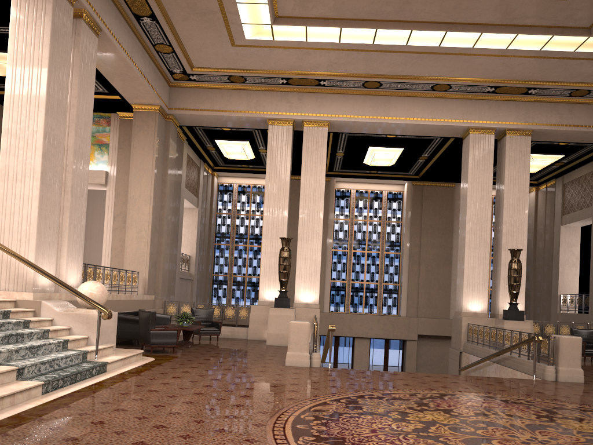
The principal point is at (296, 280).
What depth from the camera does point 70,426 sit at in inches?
176

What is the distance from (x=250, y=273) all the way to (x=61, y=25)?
46.1 feet

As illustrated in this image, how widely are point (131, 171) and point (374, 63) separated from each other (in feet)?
23.4

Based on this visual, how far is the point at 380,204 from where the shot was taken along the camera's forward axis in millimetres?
21958

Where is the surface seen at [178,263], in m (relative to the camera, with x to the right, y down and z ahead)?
(-3.95, -0.57, 17.04)

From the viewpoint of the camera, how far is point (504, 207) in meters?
14.5

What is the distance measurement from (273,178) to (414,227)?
28.3 ft

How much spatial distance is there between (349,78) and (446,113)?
3.00 m

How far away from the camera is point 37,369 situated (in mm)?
6146

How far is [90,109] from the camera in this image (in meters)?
9.99

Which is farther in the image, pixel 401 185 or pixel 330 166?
pixel 401 185

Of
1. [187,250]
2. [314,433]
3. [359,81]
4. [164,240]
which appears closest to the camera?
[314,433]

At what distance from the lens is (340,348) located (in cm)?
2130

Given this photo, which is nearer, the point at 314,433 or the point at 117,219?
the point at 314,433

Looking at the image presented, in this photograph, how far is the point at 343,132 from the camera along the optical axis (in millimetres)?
15620

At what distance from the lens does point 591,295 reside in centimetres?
1679

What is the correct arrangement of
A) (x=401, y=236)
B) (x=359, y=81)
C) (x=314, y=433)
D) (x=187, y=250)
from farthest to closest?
(x=401, y=236)
(x=187, y=250)
(x=359, y=81)
(x=314, y=433)

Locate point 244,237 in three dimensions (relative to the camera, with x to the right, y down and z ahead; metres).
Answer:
(-2.24, -1.90, 22.09)

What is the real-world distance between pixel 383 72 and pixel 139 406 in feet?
37.2

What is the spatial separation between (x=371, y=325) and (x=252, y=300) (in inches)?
205

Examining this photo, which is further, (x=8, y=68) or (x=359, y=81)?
(x=359, y=81)

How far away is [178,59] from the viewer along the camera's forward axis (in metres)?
13.2

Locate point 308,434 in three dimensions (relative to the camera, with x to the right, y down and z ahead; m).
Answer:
(0.11, 1.41, 4.68)
